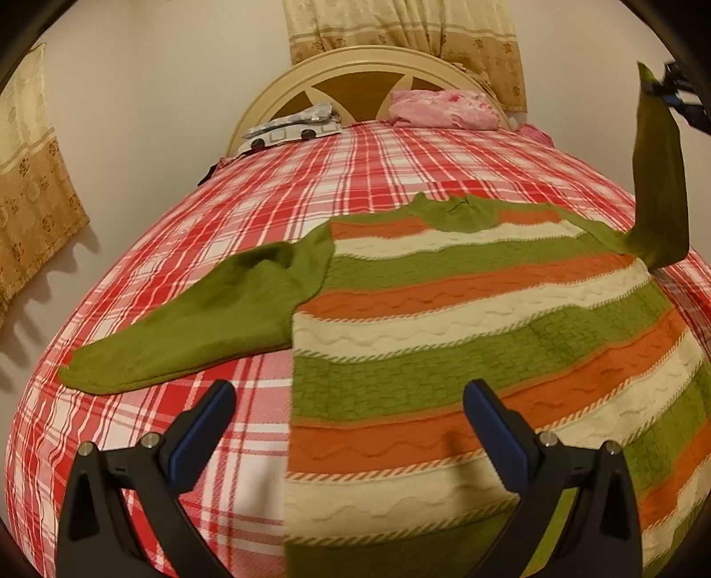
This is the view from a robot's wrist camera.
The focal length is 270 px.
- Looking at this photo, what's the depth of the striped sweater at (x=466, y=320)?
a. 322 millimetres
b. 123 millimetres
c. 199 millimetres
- c
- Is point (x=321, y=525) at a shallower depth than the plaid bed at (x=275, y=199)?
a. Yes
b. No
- a
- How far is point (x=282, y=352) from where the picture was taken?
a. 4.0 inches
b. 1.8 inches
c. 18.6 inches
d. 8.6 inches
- d
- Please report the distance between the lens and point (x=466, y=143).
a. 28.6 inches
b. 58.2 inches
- a
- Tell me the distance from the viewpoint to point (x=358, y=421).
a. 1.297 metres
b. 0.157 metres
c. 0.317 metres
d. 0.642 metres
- b
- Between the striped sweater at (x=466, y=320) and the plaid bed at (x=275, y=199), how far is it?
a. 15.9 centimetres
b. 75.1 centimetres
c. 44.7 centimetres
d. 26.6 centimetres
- c
